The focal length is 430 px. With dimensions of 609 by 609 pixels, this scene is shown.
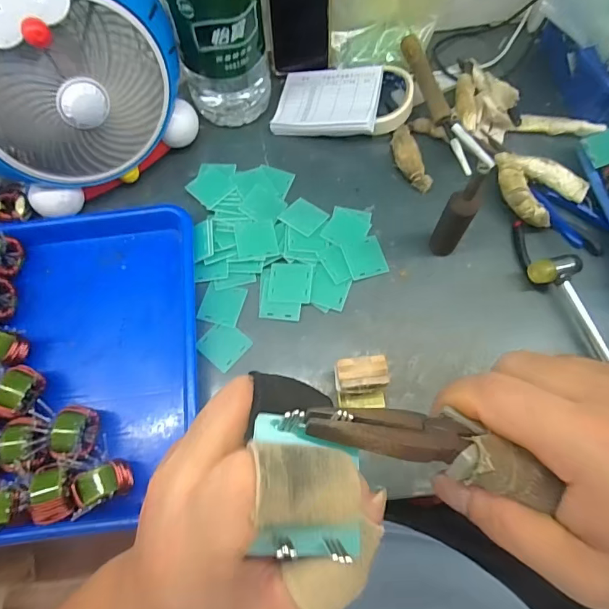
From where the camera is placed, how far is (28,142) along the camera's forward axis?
0.427 m

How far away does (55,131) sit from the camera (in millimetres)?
439

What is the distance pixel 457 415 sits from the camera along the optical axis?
18.4 cm

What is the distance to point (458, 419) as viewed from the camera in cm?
18.4

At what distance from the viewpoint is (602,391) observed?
169 mm

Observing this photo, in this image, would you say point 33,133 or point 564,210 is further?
point 564,210

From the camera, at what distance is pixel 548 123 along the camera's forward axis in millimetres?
538

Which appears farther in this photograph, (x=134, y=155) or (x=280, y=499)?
(x=134, y=155)

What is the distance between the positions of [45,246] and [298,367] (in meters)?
0.328

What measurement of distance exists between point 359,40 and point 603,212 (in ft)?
1.221

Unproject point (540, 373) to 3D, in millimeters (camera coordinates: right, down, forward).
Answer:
(102, 30, 187)

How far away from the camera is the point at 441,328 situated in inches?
18.47

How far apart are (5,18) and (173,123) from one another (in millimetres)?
192

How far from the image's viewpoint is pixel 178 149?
556 millimetres

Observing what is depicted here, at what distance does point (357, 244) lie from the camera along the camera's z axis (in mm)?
498

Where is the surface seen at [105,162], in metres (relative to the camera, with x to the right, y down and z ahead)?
(-0.226, -0.161, 0.490)

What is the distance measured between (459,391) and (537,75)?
57.5 cm

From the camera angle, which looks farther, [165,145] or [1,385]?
[165,145]

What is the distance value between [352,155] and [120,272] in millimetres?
320

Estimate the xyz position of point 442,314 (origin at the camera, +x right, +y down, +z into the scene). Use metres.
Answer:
(0.153, 0.011, 0.476)

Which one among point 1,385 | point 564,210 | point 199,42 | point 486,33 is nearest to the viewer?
point 1,385

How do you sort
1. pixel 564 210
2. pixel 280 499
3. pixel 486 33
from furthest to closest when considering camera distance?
1. pixel 486 33
2. pixel 564 210
3. pixel 280 499

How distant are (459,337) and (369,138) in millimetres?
281
